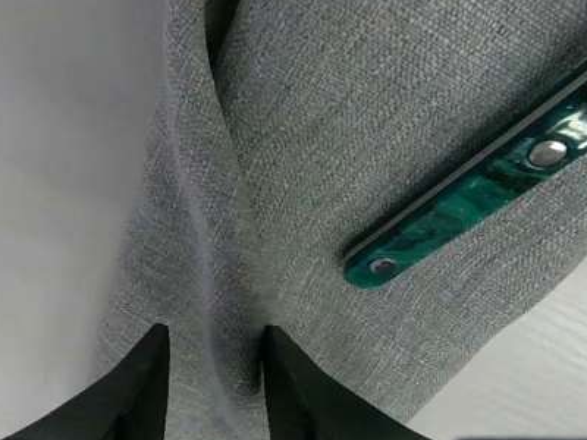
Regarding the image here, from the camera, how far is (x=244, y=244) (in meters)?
0.125

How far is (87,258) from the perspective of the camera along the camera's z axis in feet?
0.541

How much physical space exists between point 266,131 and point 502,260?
6.6 centimetres

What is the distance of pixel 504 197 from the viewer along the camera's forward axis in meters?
0.125

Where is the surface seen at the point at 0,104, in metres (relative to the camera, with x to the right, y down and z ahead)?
(-0.074, -0.029, 0.140)

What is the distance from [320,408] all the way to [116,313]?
0.089 meters

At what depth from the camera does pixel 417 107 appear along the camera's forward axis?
0.384 feet

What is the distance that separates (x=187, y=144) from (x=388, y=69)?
0.133 feet

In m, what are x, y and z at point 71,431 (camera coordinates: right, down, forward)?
(-0.031, 0.030, 0.076)

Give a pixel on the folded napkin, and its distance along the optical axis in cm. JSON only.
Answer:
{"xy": [344, 91], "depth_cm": 11.5}

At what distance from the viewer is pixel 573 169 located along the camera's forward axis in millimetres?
127

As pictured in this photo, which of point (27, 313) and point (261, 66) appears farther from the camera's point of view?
point (27, 313)

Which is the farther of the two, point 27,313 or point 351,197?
point 27,313

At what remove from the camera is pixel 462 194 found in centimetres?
12.4

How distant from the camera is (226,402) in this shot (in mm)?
158

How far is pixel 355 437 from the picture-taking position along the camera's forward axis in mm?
79

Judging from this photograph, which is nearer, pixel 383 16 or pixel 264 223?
pixel 383 16

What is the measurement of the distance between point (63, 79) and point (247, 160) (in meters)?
0.052
